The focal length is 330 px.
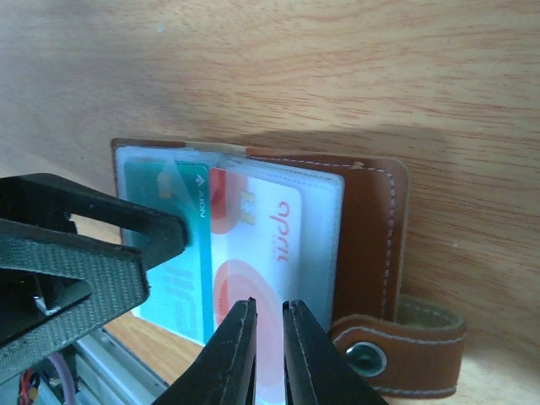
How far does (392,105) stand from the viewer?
9.5cm

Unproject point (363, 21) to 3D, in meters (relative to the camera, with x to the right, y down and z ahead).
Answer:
(0.028, -0.052, 0.096)

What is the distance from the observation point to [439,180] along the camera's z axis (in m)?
0.092

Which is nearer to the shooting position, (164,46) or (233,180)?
(233,180)

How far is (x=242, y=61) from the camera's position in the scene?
0.124 meters

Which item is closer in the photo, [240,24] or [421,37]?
[421,37]

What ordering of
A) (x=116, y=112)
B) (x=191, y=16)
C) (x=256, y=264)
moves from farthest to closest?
(x=116, y=112) → (x=191, y=16) → (x=256, y=264)

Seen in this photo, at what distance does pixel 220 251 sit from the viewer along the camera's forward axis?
0.436 feet

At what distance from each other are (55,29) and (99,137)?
0.254ft

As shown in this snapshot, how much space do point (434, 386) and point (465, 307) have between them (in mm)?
24

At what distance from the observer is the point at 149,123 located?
0.544 ft

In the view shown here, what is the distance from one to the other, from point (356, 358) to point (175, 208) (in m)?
0.097

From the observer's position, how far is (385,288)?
0.296ft

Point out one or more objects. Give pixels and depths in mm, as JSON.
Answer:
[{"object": "brown leather bifold card holder", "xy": [371, 236], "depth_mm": 90}]

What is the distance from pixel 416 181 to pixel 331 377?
0.203ft

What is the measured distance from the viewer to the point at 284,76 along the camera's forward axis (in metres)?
0.115

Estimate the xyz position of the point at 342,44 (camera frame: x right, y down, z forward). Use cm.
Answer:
(2.3, -4.7, 10.1)

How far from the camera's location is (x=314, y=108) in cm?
11.0
